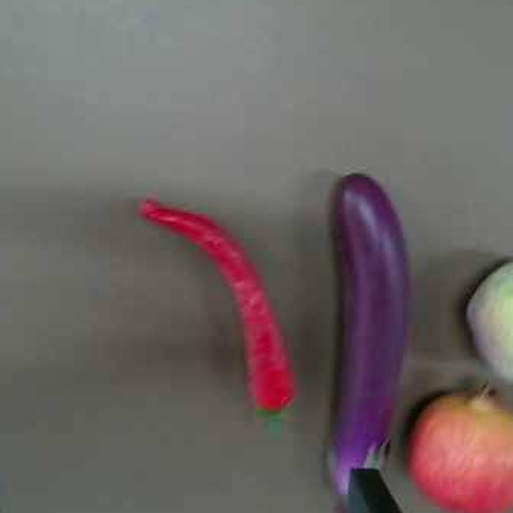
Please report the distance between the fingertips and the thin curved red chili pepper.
21.7 centimetres
